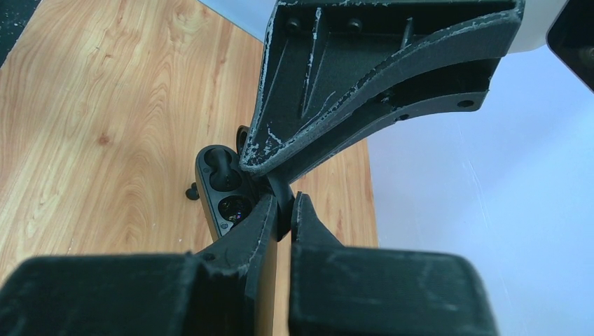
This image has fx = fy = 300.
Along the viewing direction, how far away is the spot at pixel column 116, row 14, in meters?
0.454
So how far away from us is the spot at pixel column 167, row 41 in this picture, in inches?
19.6
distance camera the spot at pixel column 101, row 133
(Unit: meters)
0.383
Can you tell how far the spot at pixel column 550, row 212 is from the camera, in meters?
0.486
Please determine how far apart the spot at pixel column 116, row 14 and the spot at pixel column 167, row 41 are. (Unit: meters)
0.078
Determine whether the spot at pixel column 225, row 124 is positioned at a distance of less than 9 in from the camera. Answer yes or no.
No
